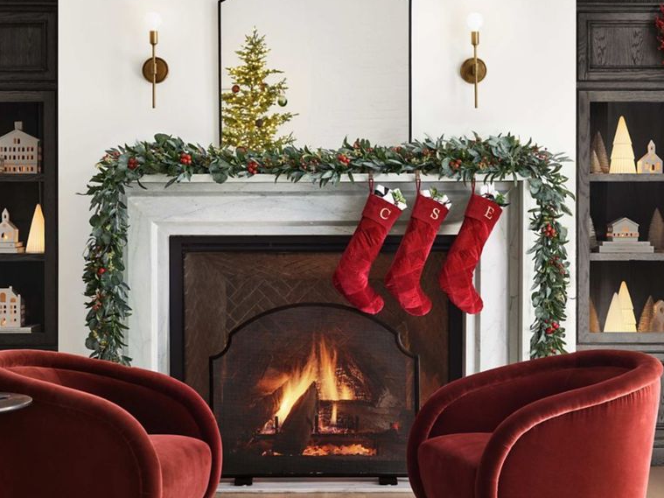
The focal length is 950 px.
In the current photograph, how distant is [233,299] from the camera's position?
14.8 ft

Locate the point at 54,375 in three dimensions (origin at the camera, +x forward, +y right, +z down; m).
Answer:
(3.53, -1.04, 0.47)

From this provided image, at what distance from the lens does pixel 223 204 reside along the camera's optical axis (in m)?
4.40

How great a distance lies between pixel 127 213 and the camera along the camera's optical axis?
433 cm

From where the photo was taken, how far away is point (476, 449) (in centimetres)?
327

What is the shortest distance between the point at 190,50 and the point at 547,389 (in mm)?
2275

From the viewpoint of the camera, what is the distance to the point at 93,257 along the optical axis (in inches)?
166

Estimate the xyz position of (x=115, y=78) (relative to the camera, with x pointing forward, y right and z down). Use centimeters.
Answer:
(448, -103, -81)

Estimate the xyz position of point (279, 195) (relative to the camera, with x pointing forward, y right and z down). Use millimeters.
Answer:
(4391, -243, -246)

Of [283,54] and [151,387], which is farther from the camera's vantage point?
[283,54]

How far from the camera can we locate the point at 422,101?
4524mm

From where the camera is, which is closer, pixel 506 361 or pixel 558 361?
pixel 558 361

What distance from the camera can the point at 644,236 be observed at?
5.05m

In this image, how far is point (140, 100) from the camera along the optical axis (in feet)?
14.7

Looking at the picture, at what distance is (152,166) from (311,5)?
108cm

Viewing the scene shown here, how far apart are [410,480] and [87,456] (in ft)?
4.00

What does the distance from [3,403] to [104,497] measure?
474 millimetres

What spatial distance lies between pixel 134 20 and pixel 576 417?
9.02ft

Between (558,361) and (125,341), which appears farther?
(125,341)

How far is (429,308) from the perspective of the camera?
4.33m

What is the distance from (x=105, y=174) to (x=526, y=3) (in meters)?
2.12
